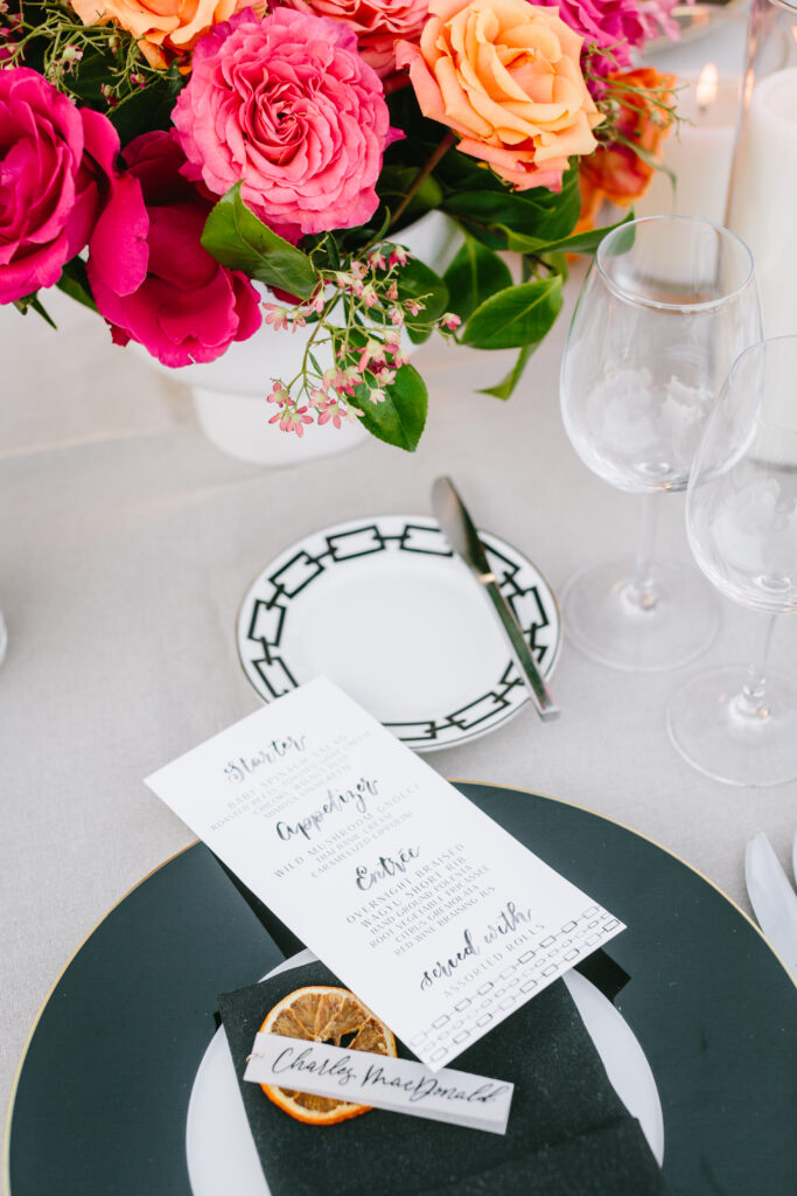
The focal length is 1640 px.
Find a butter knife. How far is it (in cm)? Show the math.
Pixel: (487, 578)
Edge pixels: (437, 480), (553, 716)
Size in pixels = sqrt((553 - 437)**2 + (716 - 480)**2) = 263 px
Real size ~ 13.5 cm
Distance from the camera = focal length * real size / size in pixels = 1640 * 13.5 / 263 = 84.2 cm
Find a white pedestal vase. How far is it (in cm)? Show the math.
Pixel: (282, 357)
Edge pixels: (210, 442), (454, 227)
Size in pixels = sqrt((454 - 210)**2 + (442 - 227)**2) = 325 px
Real size ~ 16.9 cm
Distance from the camera = focal length * real size / size in pixels = 1640 * 16.9 / 325 = 85.3 cm
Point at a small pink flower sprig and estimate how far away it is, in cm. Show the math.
Pixel: (354, 336)
Edge pixels: (285, 430), (411, 257)
Size in pixels = sqrt((411 - 285)**2 + (430 - 257)**2) = 214 px
Real size ~ 9.6 cm
Distance from the camera = focal length * real size / size in pixels = 1640 * 9.6 / 214 = 73.6 cm
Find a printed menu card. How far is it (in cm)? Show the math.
Pixel: (383, 868)
Edge pixels: (210, 739), (544, 987)
Size in pixels = sqrt((544 - 210)**2 + (987 - 739)**2) = 416 px
Real size ~ 17.5 cm
Distance from the camera = focal length * real size / size in pixels = 1640 * 17.5 / 416 = 69.0 cm
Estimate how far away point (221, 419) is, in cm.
95.3
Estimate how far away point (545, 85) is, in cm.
70.4
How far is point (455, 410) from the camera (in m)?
0.972
